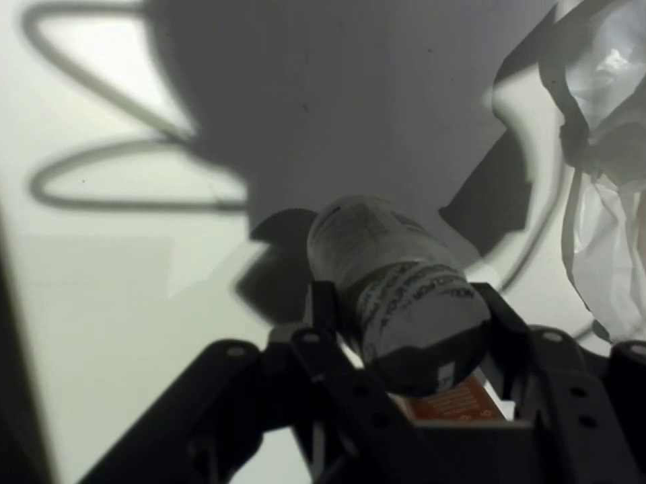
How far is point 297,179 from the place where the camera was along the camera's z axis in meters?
0.254

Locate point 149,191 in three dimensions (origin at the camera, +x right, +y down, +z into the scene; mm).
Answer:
(-87, -25, 245)

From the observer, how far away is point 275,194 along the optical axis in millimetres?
256

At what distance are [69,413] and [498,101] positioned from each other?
297mm

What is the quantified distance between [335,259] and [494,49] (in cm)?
14.7

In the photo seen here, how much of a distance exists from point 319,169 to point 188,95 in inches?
2.87

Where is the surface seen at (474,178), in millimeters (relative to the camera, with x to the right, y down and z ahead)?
(82, -34, 270)

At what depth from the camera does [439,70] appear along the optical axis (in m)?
0.244

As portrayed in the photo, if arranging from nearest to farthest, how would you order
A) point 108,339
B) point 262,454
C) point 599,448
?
point 599,448
point 108,339
point 262,454

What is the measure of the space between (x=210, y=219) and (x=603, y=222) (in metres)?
0.221

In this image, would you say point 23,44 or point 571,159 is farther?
point 571,159

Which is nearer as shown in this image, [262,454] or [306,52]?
[306,52]

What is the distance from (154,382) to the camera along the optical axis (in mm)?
288

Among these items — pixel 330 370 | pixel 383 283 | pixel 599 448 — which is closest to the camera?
pixel 599 448

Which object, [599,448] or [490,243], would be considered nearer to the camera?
[599,448]

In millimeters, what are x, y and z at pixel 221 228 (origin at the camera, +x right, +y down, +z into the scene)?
(-53, -7, 258)

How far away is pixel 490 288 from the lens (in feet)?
0.518

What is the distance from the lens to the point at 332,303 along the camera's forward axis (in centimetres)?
14.7

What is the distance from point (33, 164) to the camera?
0.232m

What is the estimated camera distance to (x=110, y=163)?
0.777 feet

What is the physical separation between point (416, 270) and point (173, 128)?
0.486ft

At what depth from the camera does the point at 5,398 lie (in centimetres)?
27.8

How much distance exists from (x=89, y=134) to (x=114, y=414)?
16.7 centimetres
